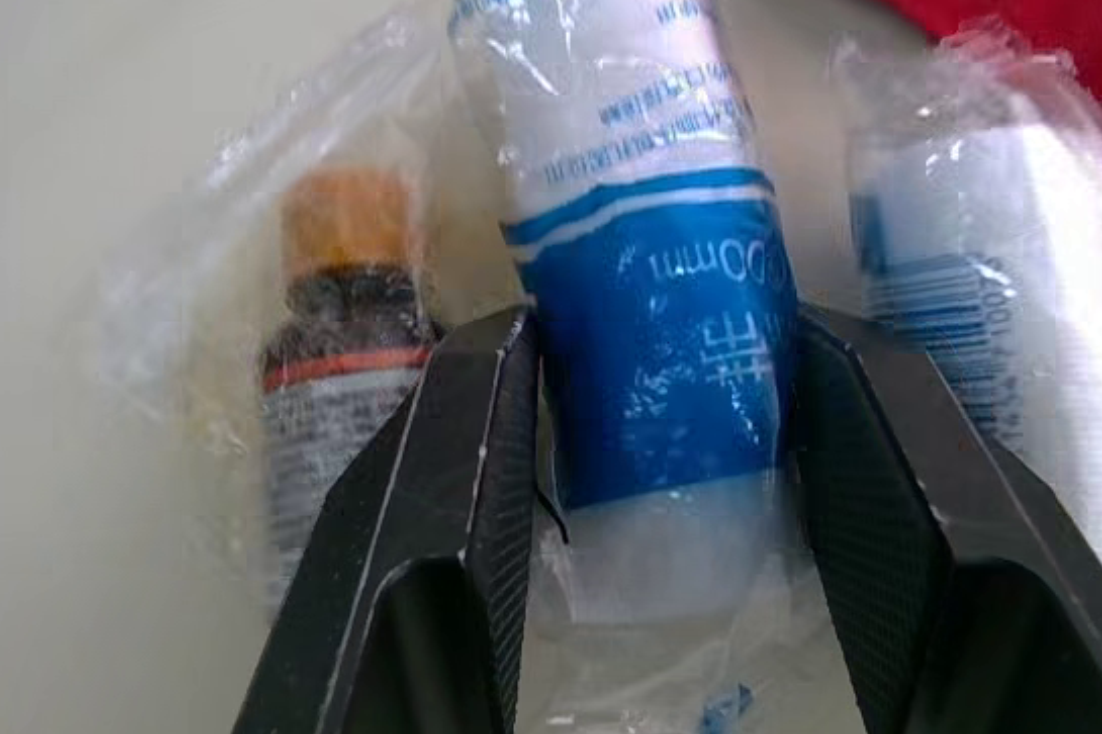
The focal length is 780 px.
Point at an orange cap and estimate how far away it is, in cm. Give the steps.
Location: (342, 213)
Edge pixels: (284, 229), (408, 209)
Apparent size = sqrt((408 - 284)^2 + (229 - 209)^2) = 126 px
Real size: about 1.7 cm
Distance from the camera = focal length * real size / apparent size = 780 * 1.7 / 126 = 10.5 cm
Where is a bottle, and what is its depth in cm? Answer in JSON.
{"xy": [342, 360], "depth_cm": 9.7}
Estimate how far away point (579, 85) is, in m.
0.090
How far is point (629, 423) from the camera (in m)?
0.082
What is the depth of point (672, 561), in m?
0.081
